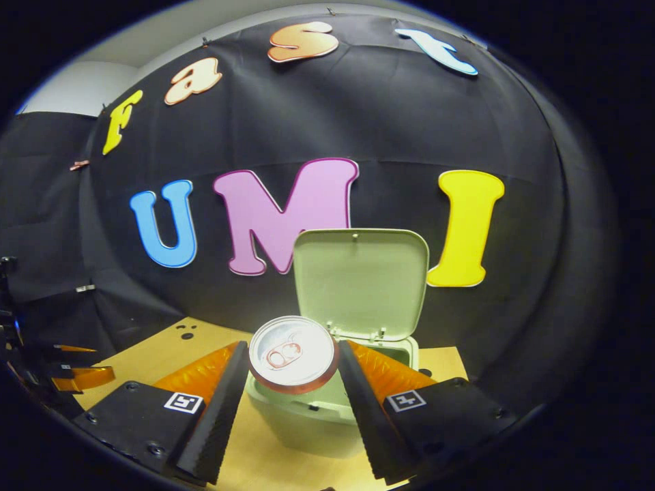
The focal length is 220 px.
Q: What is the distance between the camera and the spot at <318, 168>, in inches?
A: 16.5 in.
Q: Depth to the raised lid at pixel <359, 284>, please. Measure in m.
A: 0.299 m.
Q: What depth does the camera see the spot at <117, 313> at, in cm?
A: 59.6 cm.
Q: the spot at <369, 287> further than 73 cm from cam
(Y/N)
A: N.
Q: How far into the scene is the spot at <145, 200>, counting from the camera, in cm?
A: 48.8 cm.
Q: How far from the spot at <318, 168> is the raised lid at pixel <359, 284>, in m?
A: 0.271 m.
